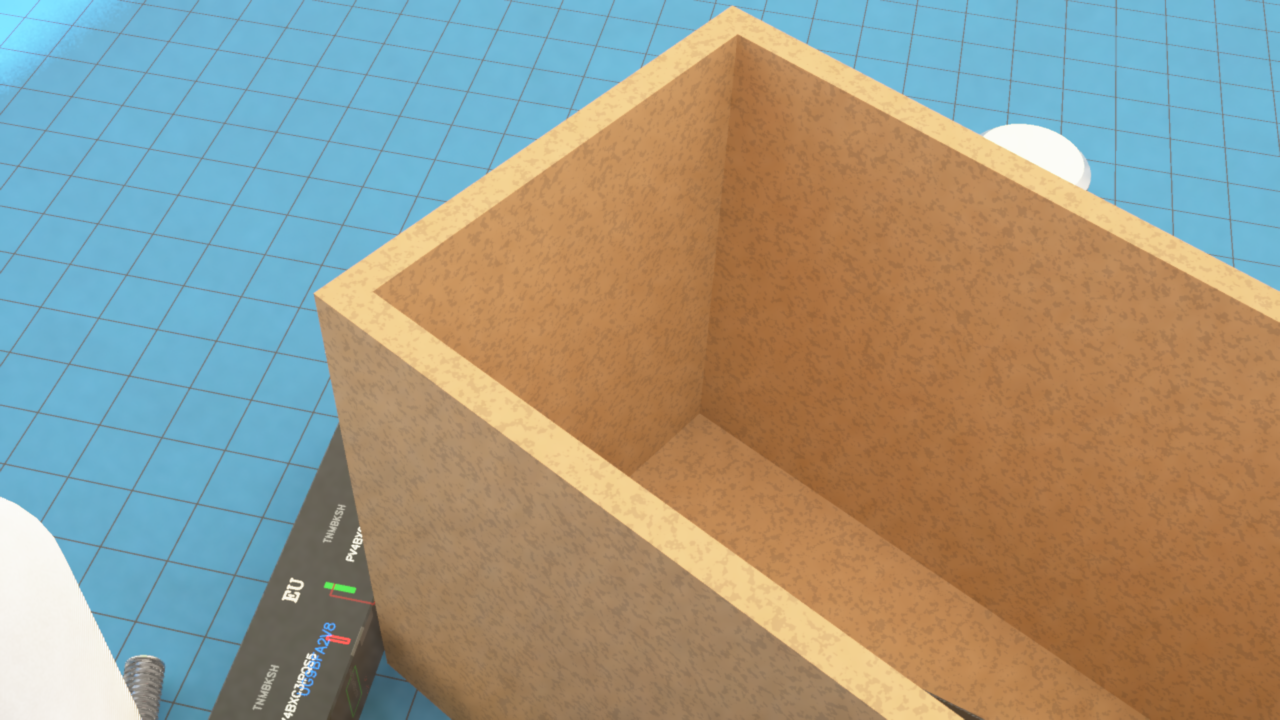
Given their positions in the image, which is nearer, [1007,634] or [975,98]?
[1007,634]

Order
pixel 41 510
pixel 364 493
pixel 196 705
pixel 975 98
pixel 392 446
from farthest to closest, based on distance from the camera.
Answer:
pixel 975 98
pixel 41 510
pixel 196 705
pixel 364 493
pixel 392 446

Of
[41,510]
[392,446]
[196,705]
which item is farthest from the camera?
[41,510]

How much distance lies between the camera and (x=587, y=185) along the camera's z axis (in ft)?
1.625

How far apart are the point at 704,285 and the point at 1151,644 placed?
0.748 ft

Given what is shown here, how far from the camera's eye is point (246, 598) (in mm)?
613

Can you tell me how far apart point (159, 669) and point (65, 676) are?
24.8 cm

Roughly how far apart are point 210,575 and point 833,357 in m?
0.281

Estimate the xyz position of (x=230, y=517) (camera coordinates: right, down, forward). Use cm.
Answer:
(-18.2, 7.0, 64.0)

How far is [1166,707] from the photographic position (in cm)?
57.5

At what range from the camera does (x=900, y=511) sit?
620mm

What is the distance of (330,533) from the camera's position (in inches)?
23.18

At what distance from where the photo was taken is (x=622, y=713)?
454 mm

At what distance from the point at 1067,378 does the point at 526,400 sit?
19.6 centimetres

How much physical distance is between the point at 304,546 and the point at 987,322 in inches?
11.14

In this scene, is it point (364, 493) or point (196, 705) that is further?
point (196, 705)

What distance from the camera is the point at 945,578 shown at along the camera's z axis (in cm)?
62.6

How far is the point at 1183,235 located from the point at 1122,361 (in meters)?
0.330

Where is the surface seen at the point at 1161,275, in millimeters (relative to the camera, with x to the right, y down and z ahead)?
(164, -27, 455)

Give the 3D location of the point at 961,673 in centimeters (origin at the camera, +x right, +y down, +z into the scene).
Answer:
(13.3, 13.0, 59.7)

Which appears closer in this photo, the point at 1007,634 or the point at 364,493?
the point at 364,493

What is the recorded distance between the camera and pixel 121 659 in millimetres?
593

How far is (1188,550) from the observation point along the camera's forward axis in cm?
51.6
